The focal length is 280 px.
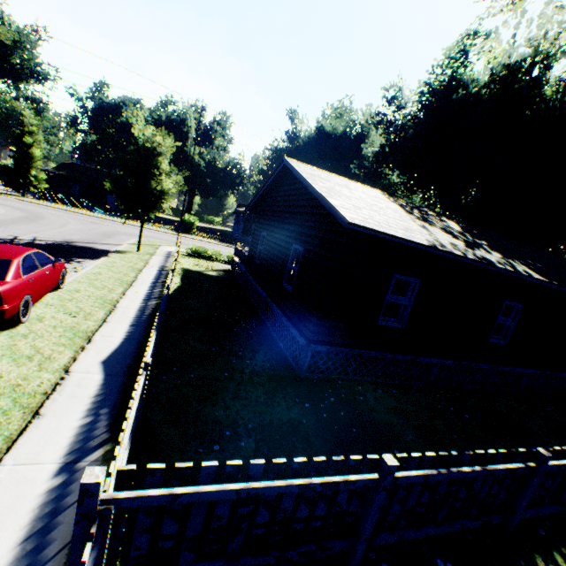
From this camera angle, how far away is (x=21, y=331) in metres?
6.73

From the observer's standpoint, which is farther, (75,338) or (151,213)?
(151,213)

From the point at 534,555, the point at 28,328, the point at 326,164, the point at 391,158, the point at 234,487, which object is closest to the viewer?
the point at 234,487

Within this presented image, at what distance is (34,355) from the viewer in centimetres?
600

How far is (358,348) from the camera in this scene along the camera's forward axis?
28.1 feet

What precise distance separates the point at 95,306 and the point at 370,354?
8816 mm

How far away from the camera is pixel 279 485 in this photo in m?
3.01

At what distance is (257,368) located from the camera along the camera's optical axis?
8102 mm

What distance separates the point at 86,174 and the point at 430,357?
176 feet

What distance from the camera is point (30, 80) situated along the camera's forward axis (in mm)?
50094

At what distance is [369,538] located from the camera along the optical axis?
142 inches

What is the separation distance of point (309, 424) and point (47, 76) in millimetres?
73578

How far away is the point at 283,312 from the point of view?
1011cm

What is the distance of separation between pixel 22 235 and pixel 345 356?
1845cm

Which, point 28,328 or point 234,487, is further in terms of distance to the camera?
point 28,328

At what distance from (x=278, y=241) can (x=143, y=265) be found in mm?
8357

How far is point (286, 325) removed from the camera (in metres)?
9.31

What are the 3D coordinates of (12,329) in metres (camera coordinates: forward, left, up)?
(6.70, 6.40, -1.10)

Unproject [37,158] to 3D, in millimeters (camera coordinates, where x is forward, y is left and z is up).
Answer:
(31938, 27696, 14023)

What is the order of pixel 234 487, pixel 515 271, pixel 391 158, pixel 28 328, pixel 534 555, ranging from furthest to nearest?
pixel 391 158, pixel 515 271, pixel 28 328, pixel 534 555, pixel 234 487

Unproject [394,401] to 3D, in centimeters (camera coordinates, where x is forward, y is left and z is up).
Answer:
(830, -328, -346)

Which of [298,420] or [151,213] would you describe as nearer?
[298,420]

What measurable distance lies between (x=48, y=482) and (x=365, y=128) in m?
74.3
